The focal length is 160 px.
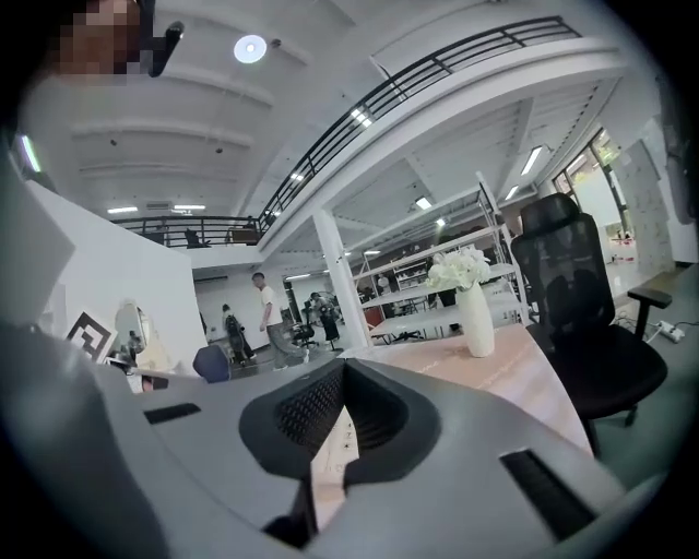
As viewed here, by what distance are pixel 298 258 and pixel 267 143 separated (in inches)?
140.77

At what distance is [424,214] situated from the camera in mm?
1611

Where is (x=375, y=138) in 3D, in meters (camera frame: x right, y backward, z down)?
(0.329, -1.615, -1.676)

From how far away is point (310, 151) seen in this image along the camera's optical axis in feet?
8.539

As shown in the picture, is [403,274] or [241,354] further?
[403,274]

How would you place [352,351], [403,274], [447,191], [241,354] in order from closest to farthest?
[352,351]
[447,191]
[241,354]
[403,274]

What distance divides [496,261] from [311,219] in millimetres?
2916

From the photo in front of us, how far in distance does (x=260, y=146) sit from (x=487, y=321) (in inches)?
240.94

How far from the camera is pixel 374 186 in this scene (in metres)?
2.655

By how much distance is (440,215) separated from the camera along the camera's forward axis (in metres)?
1.868

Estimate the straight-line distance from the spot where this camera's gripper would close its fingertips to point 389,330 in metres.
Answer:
2.150

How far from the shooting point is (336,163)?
77.95 inches

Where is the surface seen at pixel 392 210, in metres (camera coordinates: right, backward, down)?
(1.097, -3.784, -1.646)

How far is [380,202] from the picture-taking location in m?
3.317

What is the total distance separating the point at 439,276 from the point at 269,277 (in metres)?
5.332

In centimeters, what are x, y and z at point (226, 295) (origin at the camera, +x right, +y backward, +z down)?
(-332.2, -390.1, 49.7)

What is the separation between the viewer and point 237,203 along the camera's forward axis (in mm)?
5355

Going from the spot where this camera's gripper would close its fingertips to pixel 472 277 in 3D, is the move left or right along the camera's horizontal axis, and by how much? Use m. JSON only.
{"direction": "right", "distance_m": 0.263}

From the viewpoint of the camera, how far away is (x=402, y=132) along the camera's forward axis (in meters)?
1.443

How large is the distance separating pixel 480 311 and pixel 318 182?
8.417 ft

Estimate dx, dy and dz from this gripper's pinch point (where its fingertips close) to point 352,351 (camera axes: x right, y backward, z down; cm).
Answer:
(2.7, -59.6, 28.0)

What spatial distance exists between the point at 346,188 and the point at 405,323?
6.655ft

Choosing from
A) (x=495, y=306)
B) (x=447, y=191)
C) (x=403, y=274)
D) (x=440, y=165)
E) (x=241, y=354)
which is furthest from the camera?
(x=403, y=274)

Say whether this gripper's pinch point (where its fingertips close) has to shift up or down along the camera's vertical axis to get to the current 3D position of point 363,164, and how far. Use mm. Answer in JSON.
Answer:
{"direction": "up", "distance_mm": 1483}

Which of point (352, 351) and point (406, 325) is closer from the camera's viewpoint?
point (352, 351)

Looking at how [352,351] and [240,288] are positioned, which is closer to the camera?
[352,351]

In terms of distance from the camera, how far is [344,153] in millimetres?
1880
